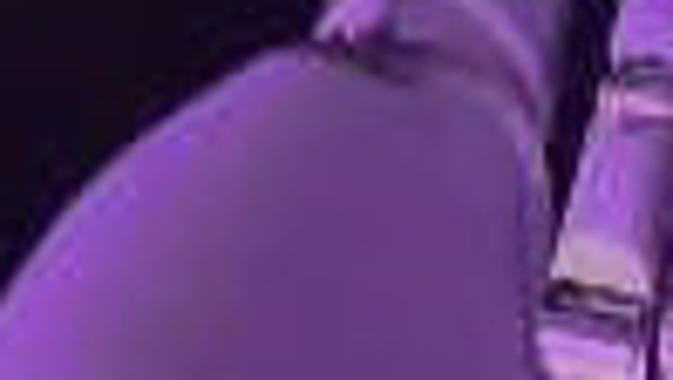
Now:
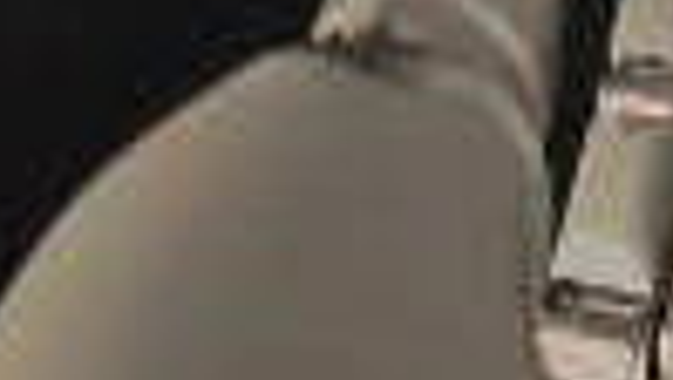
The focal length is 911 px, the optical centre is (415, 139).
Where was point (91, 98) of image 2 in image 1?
[122, 120]
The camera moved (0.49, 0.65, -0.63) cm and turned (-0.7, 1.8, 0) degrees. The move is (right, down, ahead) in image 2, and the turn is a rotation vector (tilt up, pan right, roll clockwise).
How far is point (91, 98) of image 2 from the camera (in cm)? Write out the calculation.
Match in image 1: (122, 120)
Lens distortion: too large to triangulate
Depth ≈ 78.5 cm
